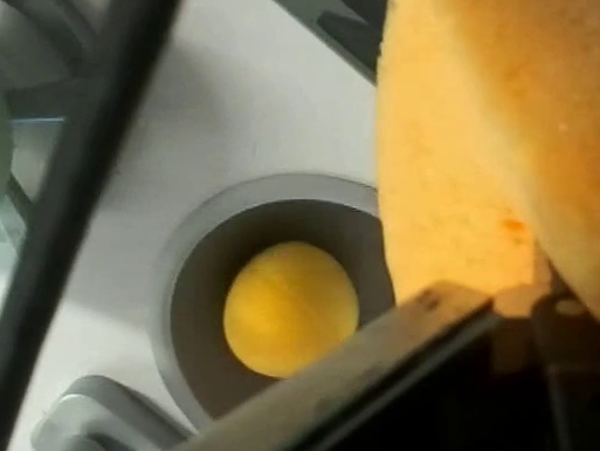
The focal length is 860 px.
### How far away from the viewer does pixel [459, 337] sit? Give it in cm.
11.6

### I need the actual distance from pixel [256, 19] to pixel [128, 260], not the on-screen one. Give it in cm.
13.5

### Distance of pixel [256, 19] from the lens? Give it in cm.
36.1

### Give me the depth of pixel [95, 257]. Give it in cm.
43.0

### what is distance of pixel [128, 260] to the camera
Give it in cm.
42.5

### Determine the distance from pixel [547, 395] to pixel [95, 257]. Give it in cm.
35.3

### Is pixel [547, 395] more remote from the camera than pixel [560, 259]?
No.

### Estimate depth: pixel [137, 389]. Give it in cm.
45.0

